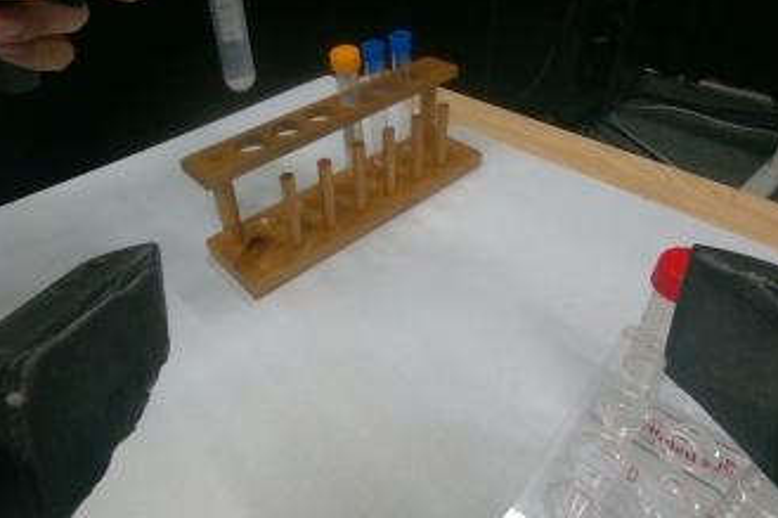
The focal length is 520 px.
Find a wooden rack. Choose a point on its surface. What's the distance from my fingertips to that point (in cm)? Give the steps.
Where the fingertips would meet: at (403, 263), depth ≈ 11.2 cm
Wooden rack: at (268, 247), depth ≈ 37.1 cm
Forward = object depth − fingertip depth = 37.1 − 11.2 = 25.9 cm
Right of the fingertips ≈ -7.7 cm
Down from the fingertips ≈ 0.3 cm
Straight-line distance = √(forward² + right² + down²) = √(25.9² + (-7.7)² + 0.3²) = 27.0 cm
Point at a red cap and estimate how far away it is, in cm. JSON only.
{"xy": [672, 263], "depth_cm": 17.9}
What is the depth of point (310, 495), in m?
0.248
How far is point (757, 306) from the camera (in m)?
0.070
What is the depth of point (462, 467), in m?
0.255
